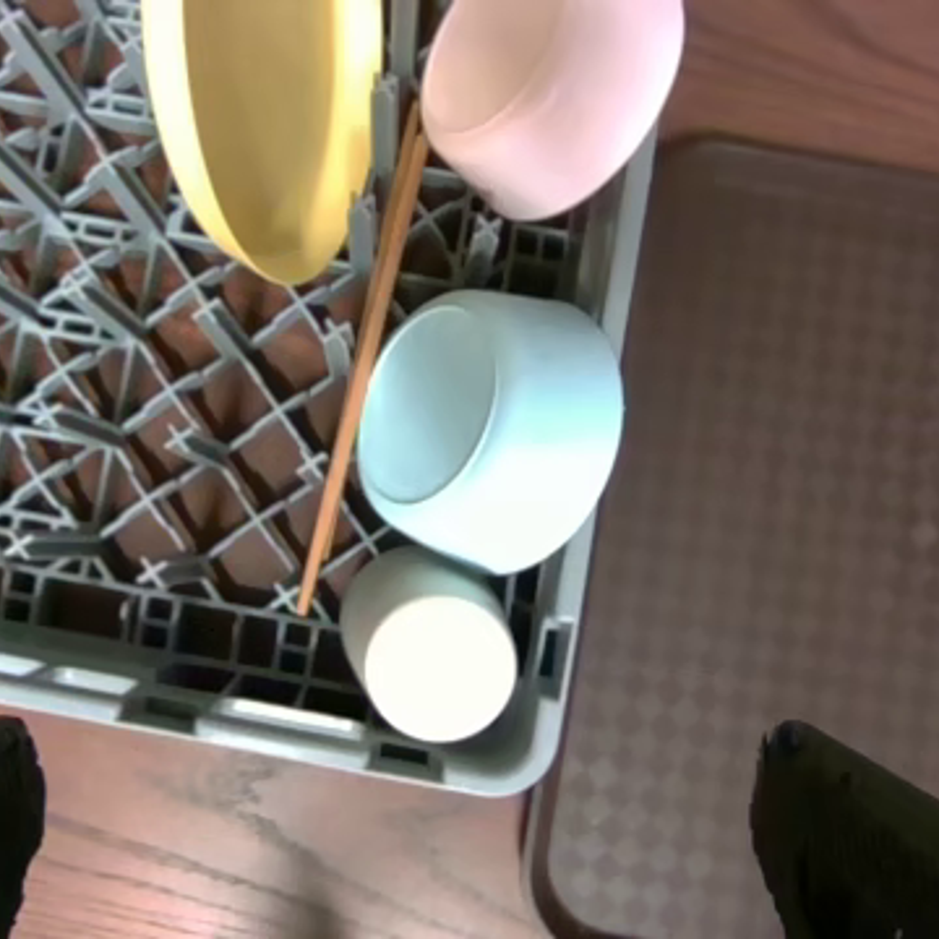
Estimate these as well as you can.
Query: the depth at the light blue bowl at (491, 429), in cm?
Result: 30.3 cm
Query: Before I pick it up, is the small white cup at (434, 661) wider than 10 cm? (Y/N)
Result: N
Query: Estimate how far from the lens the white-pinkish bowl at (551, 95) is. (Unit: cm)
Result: 32.5 cm
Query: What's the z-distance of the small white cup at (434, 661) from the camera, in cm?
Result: 31.7 cm
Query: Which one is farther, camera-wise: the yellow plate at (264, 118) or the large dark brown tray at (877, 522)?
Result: the large dark brown tray
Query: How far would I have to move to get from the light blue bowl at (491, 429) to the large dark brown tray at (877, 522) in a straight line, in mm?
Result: 246 mm
